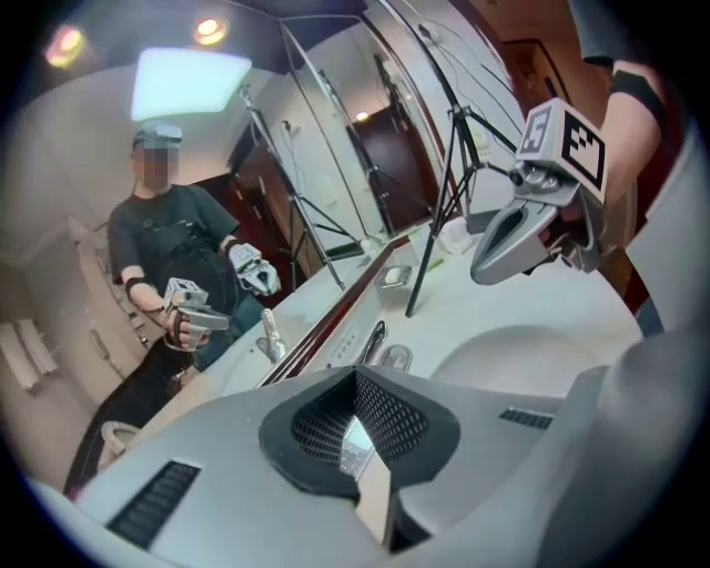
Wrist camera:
Query: Say the depth of the point at column 294, row 266. A rough figure will do.
Result: 815 mm or so.
Query: When you look at this photo, can you tell me which of the two, the point at column 263, row 346 or the point at column 401, row 253, is positioned farther away from the camera that took it?
Result: The point at column 401, row 253 is farther.
Query: How much farther than the point at column 298, row 346 is the point at column 393, row 314 from the camera? A rough figure will do.
Result: Depth difference is 188 mm.
Query: What's the depth to the point at column 307, row 138? A rough figure will do.
Result: Depth: 753 mm.
Query: i need the depth for the point at column 480, row 269
A rough figure will do.
Result: That's 142 mm.
Query: Could you work out the distance between the point at column 294, row 266 and the point at column 298, row 346? A rough figure will do.
Result: Around 633 mm, point to point.
